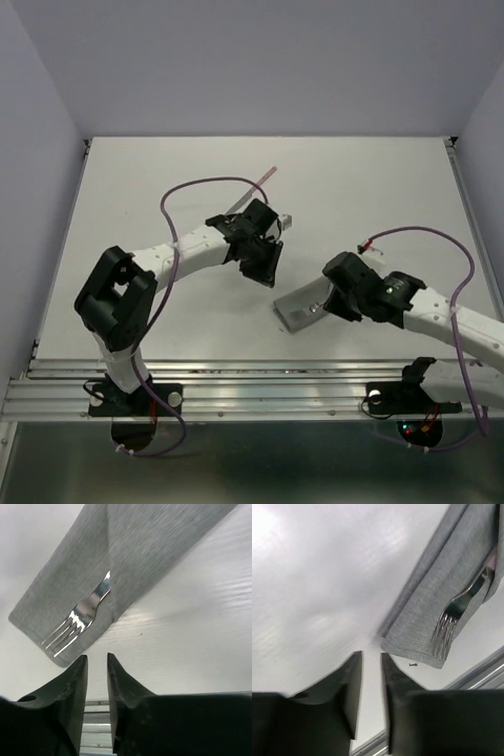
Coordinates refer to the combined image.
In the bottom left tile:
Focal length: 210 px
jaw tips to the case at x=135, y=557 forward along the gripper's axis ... 70 mm
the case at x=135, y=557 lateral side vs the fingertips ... right
